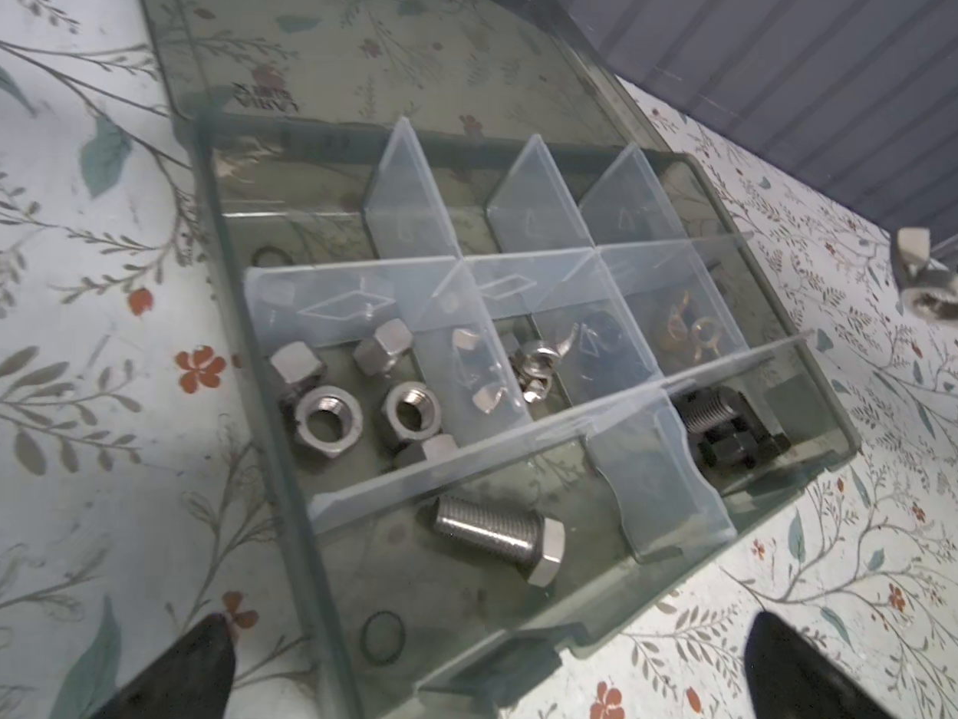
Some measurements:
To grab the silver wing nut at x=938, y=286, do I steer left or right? right
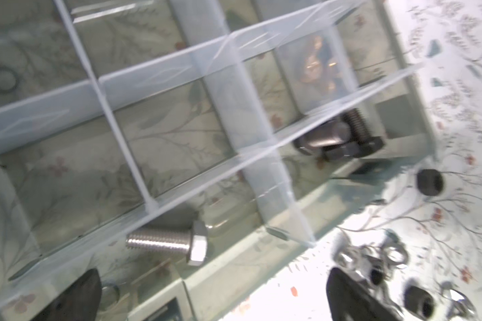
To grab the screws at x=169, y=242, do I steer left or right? left
